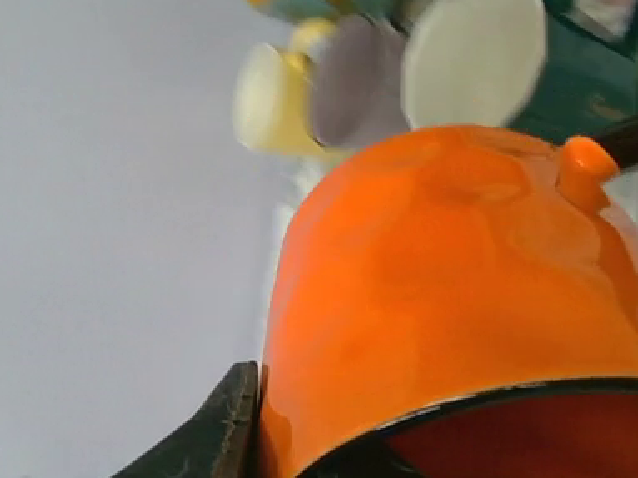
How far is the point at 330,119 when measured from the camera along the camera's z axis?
478 mm

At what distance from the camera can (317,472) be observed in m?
0.09

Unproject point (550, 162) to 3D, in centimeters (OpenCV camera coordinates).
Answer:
(4.4, -1.4, 12.7)

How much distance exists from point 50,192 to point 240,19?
256 millimetres

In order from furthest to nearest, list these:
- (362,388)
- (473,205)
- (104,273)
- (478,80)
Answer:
1. (104,273)
2. (478,80)
3. (473,205)
4. (362,388)

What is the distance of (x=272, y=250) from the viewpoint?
0.71 m

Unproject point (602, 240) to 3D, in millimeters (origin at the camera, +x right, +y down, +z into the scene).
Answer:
(44, 0, 102)

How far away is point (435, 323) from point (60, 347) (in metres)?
0.58

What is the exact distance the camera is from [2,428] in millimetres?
582

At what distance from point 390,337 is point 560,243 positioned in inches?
1.20

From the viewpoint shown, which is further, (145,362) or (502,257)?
(145,362)

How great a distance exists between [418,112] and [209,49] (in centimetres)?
37.2

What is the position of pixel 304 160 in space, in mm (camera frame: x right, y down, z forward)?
(-16, -78, 664)

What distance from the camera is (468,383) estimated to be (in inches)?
3.10

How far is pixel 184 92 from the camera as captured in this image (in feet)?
2.11

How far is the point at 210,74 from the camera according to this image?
657 millimetres

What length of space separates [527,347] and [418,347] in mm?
14

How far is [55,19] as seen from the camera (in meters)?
0.57

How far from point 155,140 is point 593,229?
1.882 feet

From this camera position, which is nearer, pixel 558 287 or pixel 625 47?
pixel 558 287

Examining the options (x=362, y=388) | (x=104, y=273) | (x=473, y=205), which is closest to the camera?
(x=362, y=388)

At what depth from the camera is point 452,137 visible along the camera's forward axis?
134 millimetres

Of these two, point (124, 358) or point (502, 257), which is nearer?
point (502, 257)
